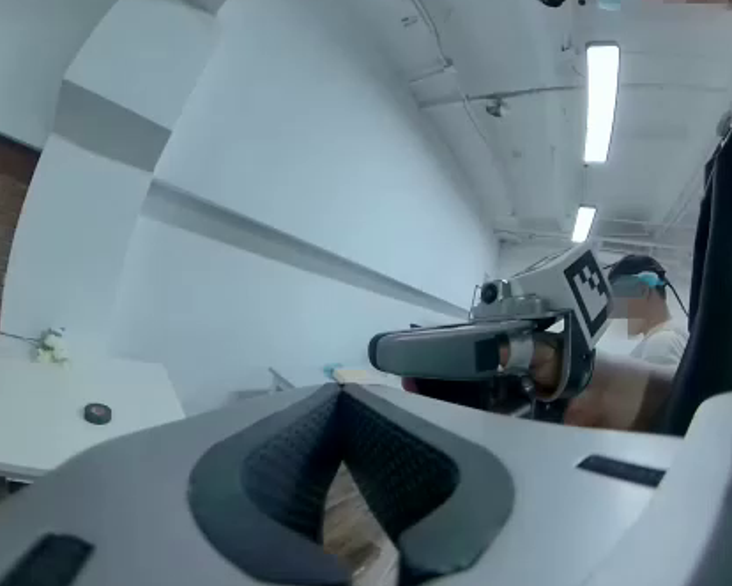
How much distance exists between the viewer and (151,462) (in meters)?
0.049

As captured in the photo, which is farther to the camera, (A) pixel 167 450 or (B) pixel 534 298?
(B) pixel 534 298

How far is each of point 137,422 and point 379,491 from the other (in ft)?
2.370

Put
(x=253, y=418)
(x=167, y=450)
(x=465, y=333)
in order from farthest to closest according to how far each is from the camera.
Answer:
(x=465, y=333)
(x=253, y=418)
(x=167, y=450)

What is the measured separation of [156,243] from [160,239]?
16 millimetres

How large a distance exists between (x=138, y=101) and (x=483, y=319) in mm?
858

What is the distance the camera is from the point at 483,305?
0.769ft

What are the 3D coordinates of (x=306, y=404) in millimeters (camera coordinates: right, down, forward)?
(-20, 40, 91)

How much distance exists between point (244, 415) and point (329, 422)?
3.5 cm

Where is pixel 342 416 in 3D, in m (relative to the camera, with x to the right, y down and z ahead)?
(-0.009, 0.050, 0.103)

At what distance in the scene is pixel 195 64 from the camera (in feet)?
1.607

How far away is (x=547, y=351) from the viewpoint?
18.6cm

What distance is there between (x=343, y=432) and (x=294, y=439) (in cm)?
3.0

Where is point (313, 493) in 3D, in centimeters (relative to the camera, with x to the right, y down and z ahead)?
(-1.8, 7.7, 9.0)

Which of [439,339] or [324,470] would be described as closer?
[324,470]

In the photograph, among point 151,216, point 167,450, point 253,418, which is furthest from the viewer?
point 151,216

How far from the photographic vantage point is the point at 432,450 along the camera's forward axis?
0.223 feet

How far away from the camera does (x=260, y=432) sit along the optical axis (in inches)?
2.80

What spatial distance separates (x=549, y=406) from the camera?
19.2 cm

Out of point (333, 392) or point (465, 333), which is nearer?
point (333, 392)

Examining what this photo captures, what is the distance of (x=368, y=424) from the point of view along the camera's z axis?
0.091m

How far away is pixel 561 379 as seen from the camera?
180 mm

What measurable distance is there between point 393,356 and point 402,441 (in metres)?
0.099
